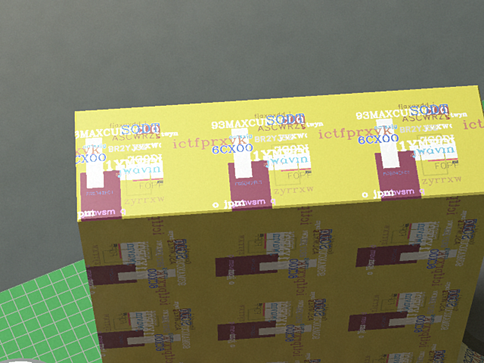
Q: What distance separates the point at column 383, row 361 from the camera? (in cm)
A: 78.4
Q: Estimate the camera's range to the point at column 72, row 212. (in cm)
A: 130.4
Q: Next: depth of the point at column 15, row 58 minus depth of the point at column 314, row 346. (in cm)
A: 34.7
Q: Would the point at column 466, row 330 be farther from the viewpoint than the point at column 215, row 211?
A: yes
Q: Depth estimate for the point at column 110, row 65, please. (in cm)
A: 116.6
